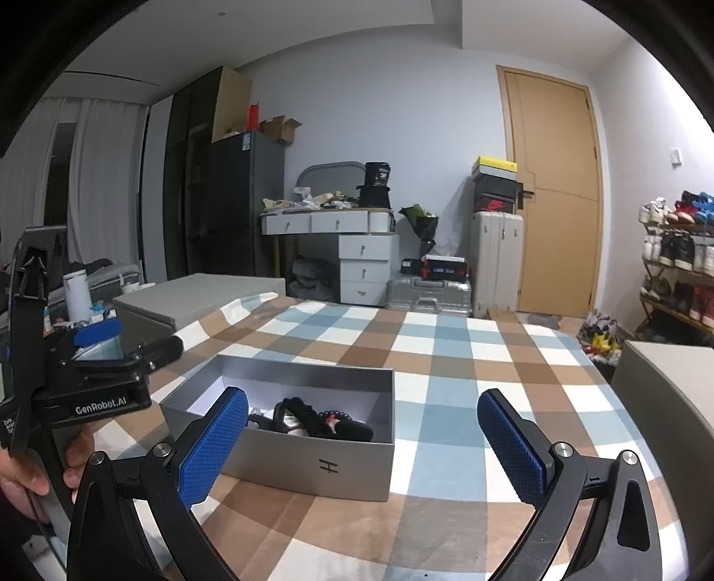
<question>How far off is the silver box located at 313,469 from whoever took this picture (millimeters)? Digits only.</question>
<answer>161</answer>
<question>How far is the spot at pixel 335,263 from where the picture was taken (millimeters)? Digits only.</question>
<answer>2189</answer>
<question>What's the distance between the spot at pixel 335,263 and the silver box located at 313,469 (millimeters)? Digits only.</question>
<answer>2094</answer>
